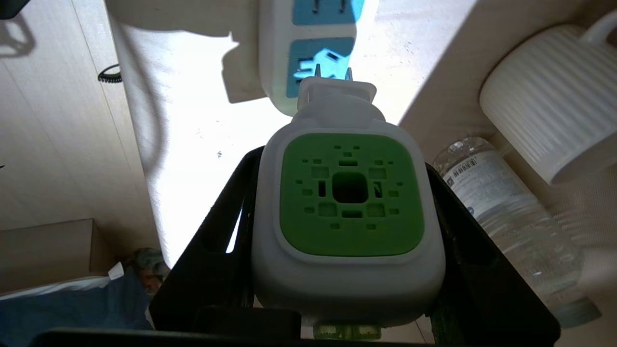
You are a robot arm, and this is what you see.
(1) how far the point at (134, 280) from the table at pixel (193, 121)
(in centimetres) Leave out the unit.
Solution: 129.5
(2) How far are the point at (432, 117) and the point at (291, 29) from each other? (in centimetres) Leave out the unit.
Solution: 19.2
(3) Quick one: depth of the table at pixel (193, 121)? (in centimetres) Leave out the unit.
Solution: 20.5
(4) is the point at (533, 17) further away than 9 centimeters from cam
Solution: Yes
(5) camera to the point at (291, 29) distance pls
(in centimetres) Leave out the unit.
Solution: 13.9
